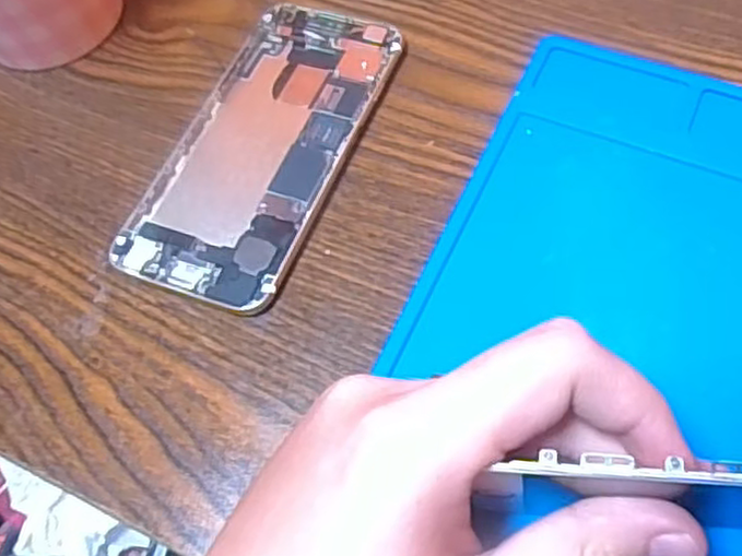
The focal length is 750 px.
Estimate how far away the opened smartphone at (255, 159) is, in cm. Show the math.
Edge pixels: (330, 11), (182, 293)
Physical size across the line of sight ≈ 12.7 cm
Size in the image = sqrt((330 - 182)^2 + (293 - 11)^2) = 318 px
Depth = focal length * physical size / size in the image = 750 * 12.7 / 318 = 30.0 cm
